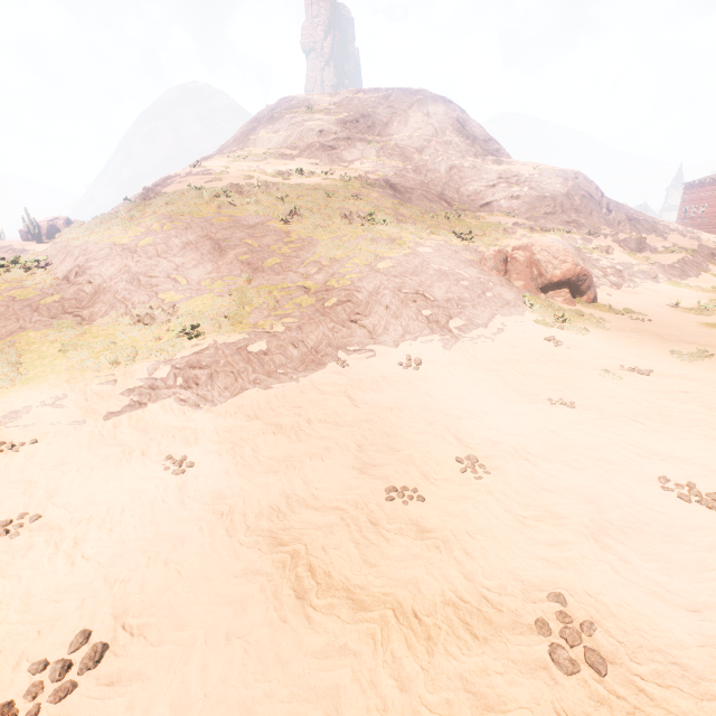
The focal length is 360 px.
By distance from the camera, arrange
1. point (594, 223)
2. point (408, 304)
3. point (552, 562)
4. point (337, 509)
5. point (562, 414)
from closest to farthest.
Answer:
point (552, 562), point (337, 509), point (562, 414), point (408, 304), point (594, 223)

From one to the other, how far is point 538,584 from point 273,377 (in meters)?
7.22

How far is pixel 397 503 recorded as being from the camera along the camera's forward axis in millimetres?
5445

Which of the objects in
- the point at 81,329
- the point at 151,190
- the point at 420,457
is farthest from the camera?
the point at 151,190

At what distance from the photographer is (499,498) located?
5516 mm

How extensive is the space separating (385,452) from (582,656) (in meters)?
3.85

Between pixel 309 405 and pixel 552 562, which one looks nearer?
pixel 552 562

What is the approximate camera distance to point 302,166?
30344 millimetres

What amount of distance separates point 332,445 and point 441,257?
36.9 ft

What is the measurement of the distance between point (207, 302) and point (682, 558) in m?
12.0

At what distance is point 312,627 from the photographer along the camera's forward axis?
3.77 metres

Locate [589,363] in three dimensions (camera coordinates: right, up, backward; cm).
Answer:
(706, -15, -1094)

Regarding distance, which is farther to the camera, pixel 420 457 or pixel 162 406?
pixel 162 406

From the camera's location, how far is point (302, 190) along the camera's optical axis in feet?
66.7

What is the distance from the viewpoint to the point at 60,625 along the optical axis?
380 centimetres

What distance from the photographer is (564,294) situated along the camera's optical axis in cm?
1587

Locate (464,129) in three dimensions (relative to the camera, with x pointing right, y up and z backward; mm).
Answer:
(13197, 28259, -44219)

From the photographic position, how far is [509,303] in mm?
14508

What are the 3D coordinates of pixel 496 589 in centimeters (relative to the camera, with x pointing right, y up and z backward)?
(159, -265, -411)

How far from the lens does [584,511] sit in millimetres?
5188

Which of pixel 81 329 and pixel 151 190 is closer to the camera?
pixel 81 329

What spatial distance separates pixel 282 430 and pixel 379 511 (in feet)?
9.95

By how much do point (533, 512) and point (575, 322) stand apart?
11.4 m
